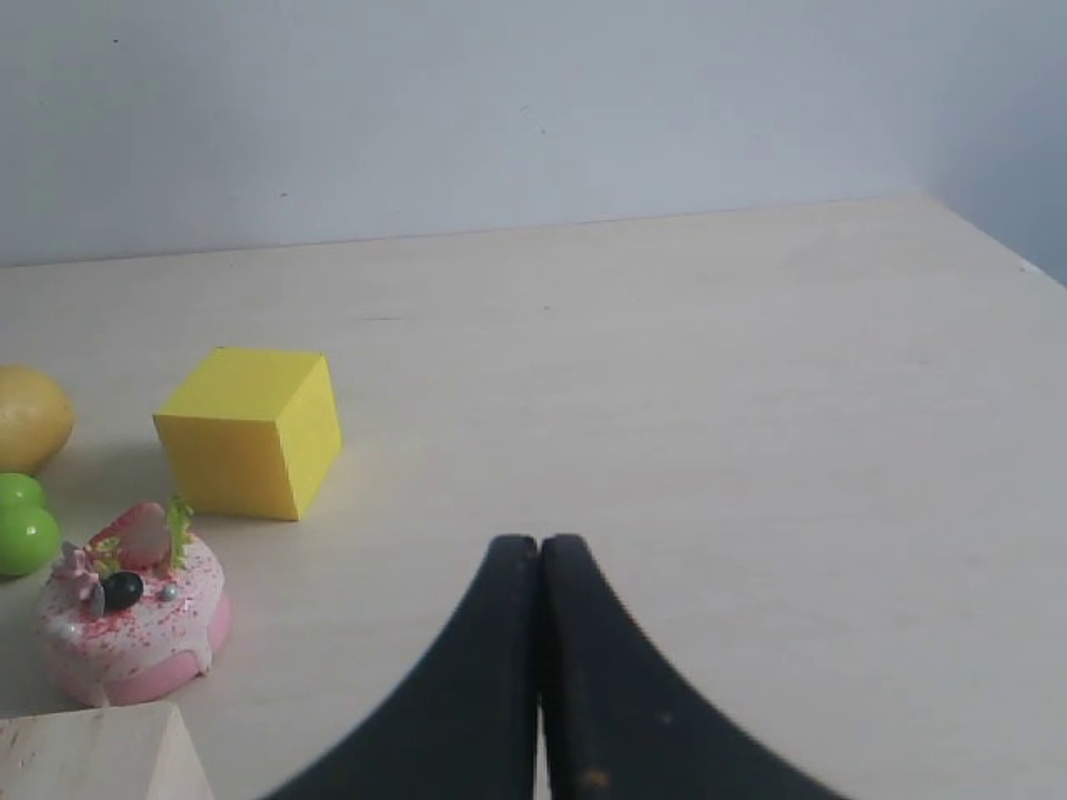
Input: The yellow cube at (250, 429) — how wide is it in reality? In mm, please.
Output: 89 millimeters
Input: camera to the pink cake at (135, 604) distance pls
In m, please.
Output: 0.298 meters
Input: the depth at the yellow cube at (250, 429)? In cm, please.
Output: 36.1 centimeters
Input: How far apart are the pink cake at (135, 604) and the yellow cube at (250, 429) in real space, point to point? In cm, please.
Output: 8.8 centimeters
